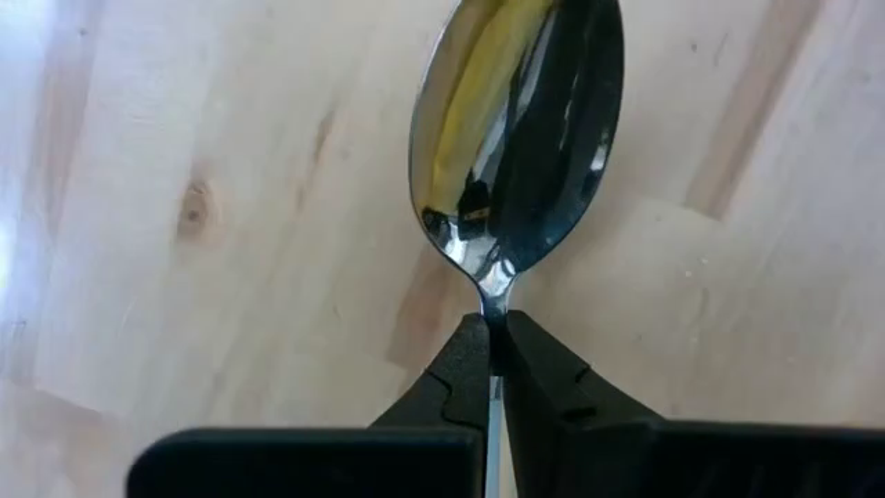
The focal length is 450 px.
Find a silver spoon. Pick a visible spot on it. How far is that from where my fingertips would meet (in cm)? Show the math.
Where the fingertips would meet: pixel (488, 331), depth ≈ 11.0 cm
Silver spoon: pixel (517, 108), depth ≈ 9.1 cm
Ahead = object depth − fingertip depth = 9.1 − 11.0 = -1.9 cm
Right of the fingertips ≈ 0.4 cm
Down from the fingertips ≈ -4.8 cm
Total distance = √(ahead² + right² + down²) = √((-1.9)² + 0.4² + (-4.8)²) = 5.2 cm
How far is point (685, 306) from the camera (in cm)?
11.4
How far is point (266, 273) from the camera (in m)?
0.12
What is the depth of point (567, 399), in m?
0.07
